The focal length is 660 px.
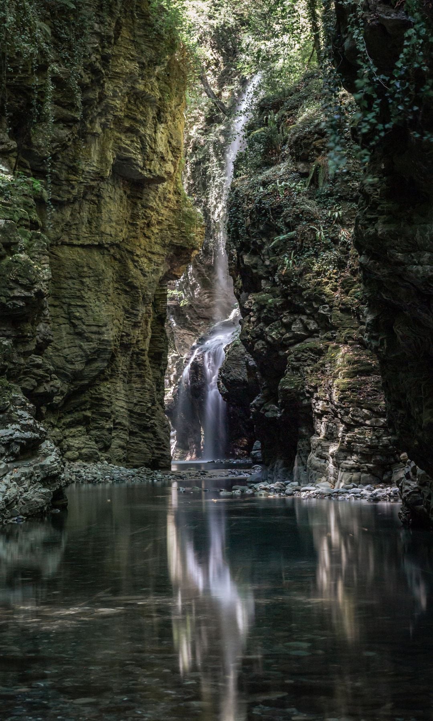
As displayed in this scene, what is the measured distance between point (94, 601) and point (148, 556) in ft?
6.29

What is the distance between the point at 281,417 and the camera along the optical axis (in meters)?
17.2

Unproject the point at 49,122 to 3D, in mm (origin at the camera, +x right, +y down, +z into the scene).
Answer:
(-3897, -5539, 15250)

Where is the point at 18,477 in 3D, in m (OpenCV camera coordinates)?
(-2.74, 1.61, 9.05)

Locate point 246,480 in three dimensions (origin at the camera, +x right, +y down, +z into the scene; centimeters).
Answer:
(91, 366, 1992)

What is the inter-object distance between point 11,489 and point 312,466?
312 inches

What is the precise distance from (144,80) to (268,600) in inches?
821

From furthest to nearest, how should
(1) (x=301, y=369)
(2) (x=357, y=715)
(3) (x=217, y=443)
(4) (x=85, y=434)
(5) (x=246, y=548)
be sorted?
(3) (x=217, y=443) → (4) (x=85, y=434) → (1) (x=301, y=369) → (5) (x=246, y=548) → (2) (x=357, y=715)

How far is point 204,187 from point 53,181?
24863mm

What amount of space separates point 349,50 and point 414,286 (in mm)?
1973

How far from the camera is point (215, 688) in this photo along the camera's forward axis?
2.35 meters

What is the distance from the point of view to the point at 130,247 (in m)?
24.1

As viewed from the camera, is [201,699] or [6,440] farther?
[6,440]

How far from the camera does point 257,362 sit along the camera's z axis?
734 inches

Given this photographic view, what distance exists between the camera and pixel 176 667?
8.52ft

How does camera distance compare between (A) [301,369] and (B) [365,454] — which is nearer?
(B) [365,454]

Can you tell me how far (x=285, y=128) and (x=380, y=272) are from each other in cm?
1527

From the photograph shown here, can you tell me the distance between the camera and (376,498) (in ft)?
37.1

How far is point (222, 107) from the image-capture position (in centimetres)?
3912

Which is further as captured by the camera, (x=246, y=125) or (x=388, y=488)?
(x=246, y=125)

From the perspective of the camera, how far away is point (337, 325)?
48.9 ft

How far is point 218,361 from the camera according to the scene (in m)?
39.7

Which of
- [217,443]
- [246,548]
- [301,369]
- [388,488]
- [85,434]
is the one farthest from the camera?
[217,443]
